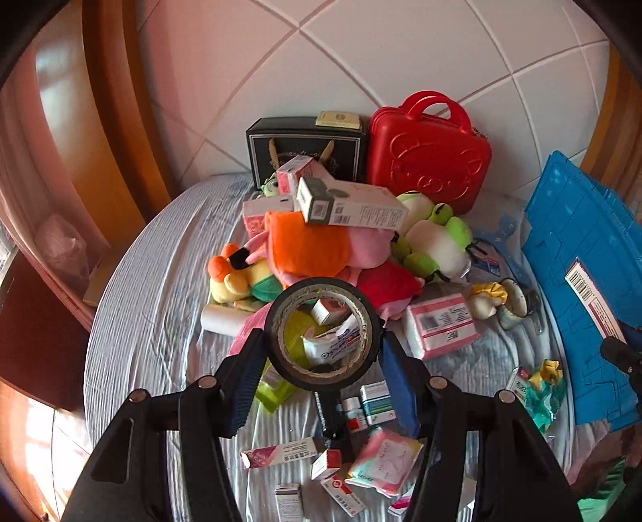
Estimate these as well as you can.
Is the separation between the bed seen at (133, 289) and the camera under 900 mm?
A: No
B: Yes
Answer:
B
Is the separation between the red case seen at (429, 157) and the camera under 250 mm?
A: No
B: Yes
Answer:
A
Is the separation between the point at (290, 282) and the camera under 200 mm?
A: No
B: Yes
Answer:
A
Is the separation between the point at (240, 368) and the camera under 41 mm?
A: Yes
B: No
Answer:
B
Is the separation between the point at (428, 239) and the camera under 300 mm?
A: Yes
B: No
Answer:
B
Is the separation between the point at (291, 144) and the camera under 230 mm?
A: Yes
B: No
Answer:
B
